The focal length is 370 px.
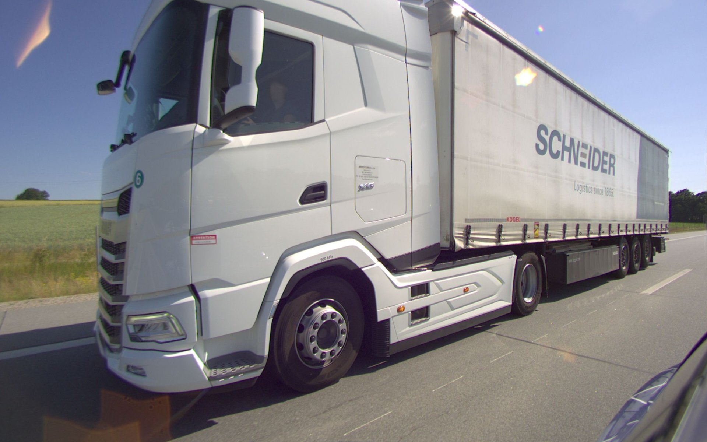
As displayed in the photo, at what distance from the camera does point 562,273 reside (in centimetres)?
711

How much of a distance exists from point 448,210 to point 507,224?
1.35 metres

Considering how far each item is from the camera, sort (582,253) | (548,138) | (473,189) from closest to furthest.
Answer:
(473,189) < (548,138) < (582,253)

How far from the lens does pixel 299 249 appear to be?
307 cm

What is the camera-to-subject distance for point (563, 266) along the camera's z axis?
706 cm

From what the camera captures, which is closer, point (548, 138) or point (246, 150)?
point (246, 150)

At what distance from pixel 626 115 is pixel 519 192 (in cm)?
611

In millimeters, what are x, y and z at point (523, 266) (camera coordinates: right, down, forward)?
(2627, 725, 5501)

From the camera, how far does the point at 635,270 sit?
1043 cm

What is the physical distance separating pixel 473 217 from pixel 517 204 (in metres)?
1.17

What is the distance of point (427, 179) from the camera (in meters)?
4.10

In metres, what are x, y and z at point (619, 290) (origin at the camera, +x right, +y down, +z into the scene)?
(5.60, 1.47, 7.54)

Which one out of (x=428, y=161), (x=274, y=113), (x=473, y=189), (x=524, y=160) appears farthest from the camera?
(x=524, y=160)

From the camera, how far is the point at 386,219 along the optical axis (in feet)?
12.0

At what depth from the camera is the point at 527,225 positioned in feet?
18.3

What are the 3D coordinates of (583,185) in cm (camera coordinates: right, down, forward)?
(461, -59, 718)

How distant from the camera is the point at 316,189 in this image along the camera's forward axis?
3.12m

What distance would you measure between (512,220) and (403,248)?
220cm

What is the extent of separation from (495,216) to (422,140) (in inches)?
66.6

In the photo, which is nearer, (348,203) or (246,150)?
(246,150)

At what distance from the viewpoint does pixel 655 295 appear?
720 cm

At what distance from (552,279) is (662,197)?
8.14m

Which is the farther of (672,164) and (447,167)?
(672,164)
